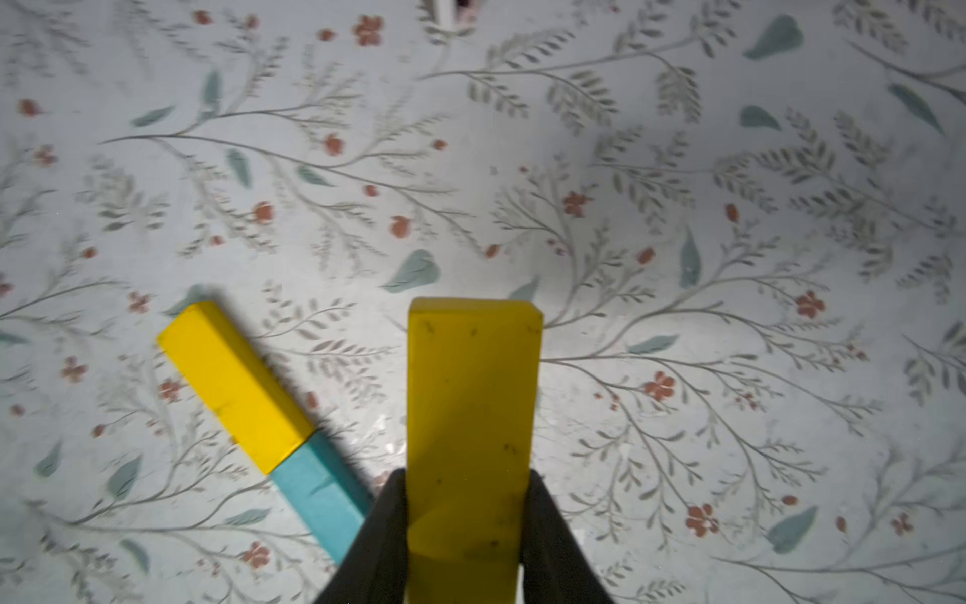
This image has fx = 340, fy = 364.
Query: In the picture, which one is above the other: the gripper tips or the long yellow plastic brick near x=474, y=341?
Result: the long yellow plastic brick near x=474, y=341
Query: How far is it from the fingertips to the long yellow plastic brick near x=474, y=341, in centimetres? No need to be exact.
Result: 5
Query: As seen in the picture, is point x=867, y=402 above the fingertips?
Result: yes
